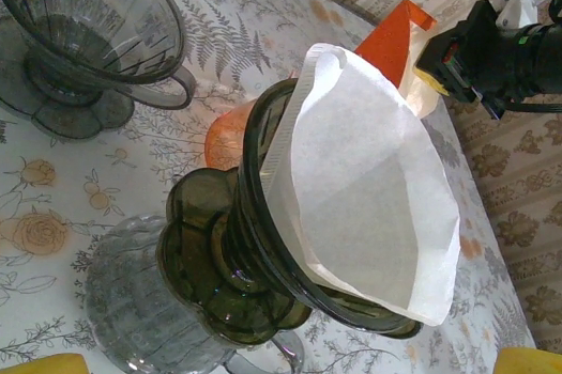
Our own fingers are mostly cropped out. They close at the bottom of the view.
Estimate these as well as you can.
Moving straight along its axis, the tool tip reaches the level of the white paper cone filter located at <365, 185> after 11.8 cm.
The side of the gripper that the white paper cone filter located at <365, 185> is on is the right.
